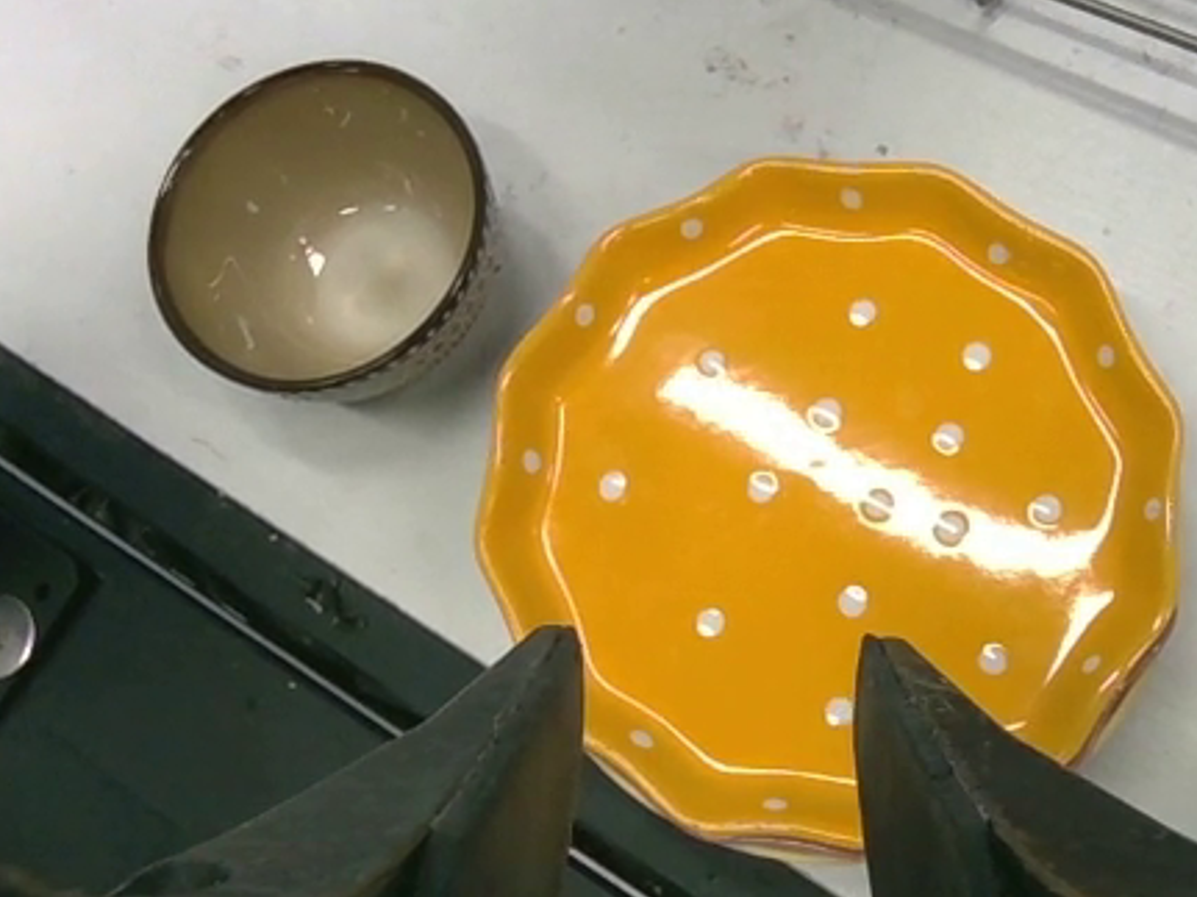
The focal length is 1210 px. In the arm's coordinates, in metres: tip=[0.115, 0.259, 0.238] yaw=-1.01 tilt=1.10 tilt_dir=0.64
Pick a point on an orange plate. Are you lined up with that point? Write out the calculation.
Orange plate: at (840, 423)
Spot straight below the gripper: (825, 722)
Offset right in the picture ≈ 0.006 m
Offset up in the picture ≈ 0.086 m
Picture right, in the arm's axes = (cos(yaw), sin(yaw)) = (cos(-1.01), sin(-1.01)) = (0.532, -0.847)
Picture up, in the arm's axes = (-sin(yaw), cos(yaw)) = (0.847, 0.532)
Move = offset right × picture right + offset up × picture up = 0.006 × (0.532, -0.847) + 0.086 × (0.847, 0.532) = (0.076, 0.041) m
New position = tip + move = (0.115, 0.259) + (0.076, 0.041) = (0.191, 0.300) m
Length of the move = √(0.076² + 0.041²) = 0.086 m
Lined up (within 0.02 m)? 0.086 ≥ 0.02, so no
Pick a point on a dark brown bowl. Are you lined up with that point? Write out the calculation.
Dark brown bowl: at (326, 204)
Spot straight below the gripper: (825, 722)
Offset right in the picture ≈ -0.174 m
Offset up in the picture ≈ 0.181 m
Picture right, in the arm's axes = (cos(yaw), sin(yaw)) = (cos(-1.01), sin(-1.01)) = (0.532, -0.847)
Picture up, in the arm's axes = (-sin(yaw), cos(yaw)) = (0.847, 0.532)
Move = offset right × picture right + offset up × picture up = -0.174 × (0.532, -0.847) + 0.181 × (0.847, 0.532) = (0.061, 0.244) m
New position = tip + move = (0.115, 0.259) + (0.061, 0.244) = (0.176, 0.503) m
Length of the move = √(0.061² + 0.244²) = 0.252 m
Lined up (within 0.02 m)? 0.252 ≥ 0.02, so no
